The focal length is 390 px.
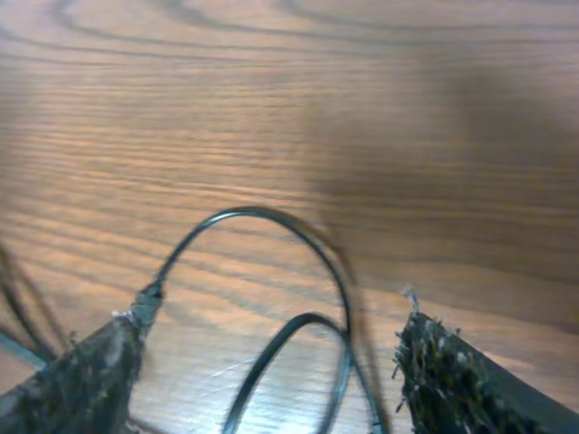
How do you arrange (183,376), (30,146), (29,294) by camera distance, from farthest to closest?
1. (30,146)
2. (29,294)
3. (183,376)

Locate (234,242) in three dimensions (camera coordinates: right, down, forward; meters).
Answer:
(-0.035, 0.016, 0.248)

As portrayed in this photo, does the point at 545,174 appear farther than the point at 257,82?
No

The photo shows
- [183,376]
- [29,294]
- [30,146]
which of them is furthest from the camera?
[30,146]

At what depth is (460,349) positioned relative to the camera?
8.0cm

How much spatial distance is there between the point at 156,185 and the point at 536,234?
235mm

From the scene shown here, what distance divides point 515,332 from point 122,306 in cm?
23.0

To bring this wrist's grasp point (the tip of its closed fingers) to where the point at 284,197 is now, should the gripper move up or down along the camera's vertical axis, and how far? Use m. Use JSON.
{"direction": "up", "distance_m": 0.047}

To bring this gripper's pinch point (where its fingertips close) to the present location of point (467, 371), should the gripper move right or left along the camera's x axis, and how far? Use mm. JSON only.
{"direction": "right", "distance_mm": 40}

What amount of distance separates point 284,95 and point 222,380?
0.189 metres

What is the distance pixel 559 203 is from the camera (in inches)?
8.99

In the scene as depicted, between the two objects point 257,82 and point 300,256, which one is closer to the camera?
point 300,256

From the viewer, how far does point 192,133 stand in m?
0.274

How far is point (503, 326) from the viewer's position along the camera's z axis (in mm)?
216

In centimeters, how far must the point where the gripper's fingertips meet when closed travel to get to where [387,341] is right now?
14.5

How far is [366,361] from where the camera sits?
0.220 meters

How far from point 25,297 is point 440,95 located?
310mm

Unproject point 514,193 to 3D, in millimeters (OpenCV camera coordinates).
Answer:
(129, -14, 233)

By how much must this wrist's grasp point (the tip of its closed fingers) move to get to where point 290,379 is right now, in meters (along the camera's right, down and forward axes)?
(0.007, 0.058, 0.128)

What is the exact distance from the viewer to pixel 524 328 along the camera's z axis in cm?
21.4

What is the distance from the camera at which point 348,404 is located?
0.215 metres

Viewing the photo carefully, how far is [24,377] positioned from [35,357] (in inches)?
0.56

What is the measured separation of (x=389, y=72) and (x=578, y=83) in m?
0.110

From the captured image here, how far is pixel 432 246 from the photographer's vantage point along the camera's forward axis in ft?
0.759

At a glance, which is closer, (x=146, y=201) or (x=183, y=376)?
(x=183, y=376)

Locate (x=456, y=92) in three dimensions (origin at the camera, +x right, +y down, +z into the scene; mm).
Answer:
(105, -79, 254)

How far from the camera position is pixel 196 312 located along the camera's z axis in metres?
0.240
